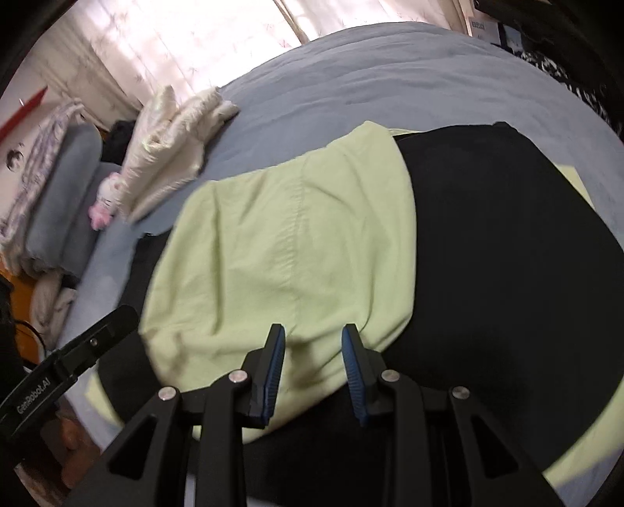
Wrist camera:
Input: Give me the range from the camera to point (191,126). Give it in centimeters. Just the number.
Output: 36.0
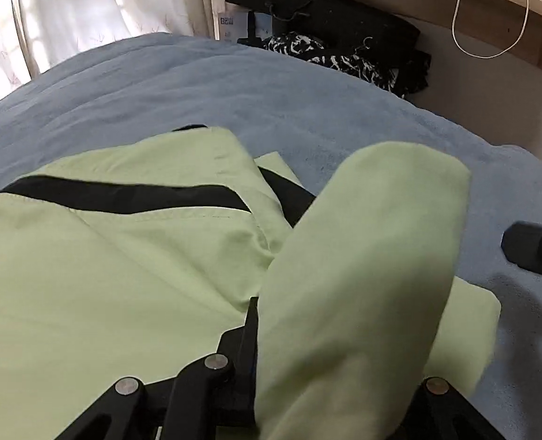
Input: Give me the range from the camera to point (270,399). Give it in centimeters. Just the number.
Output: 6.2
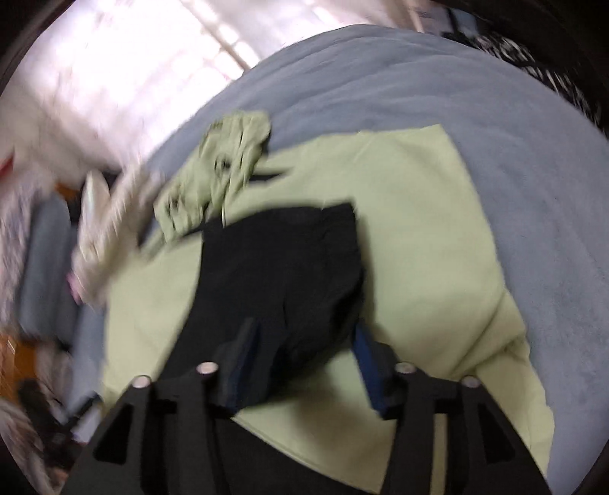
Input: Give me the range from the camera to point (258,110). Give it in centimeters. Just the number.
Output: 37.1
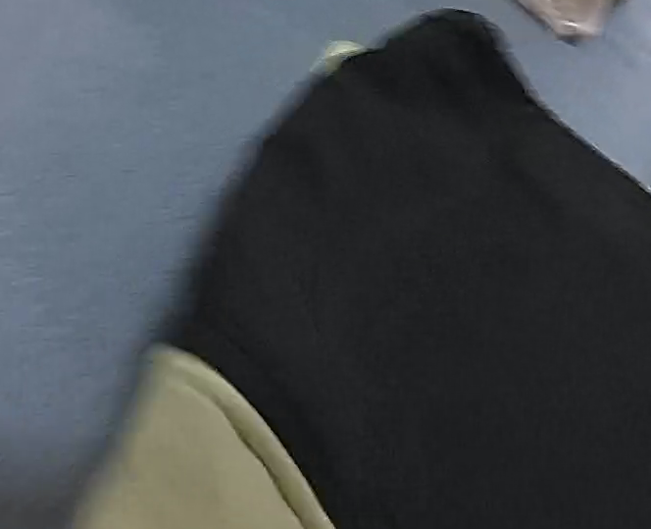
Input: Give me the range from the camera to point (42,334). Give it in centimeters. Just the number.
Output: 14.4
